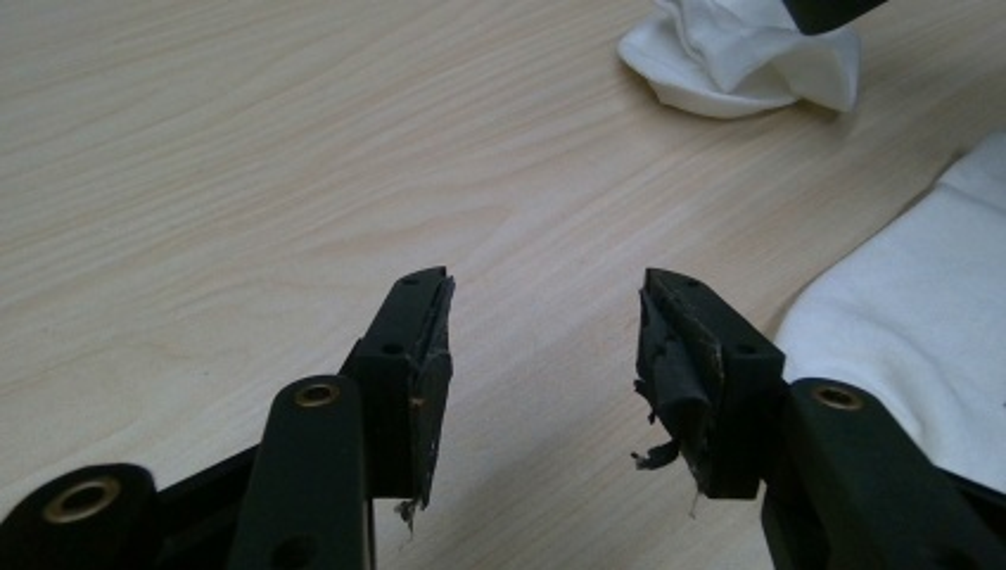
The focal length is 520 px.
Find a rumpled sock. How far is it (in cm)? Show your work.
Position in the image: (741, 58)
Opposite edges: (622, 59), (857, 59)
Apparent span = 857 - 622 = 235 px
Physical span ≈ 9.3 cm
Depth = focal length × physical span / apparent span = 520 × 9.3 / 235 = 20.6 cm
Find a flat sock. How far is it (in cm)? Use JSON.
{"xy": [917, 345], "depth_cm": 15.2}
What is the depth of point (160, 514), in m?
0.061
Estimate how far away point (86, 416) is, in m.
0.141
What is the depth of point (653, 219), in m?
0.181
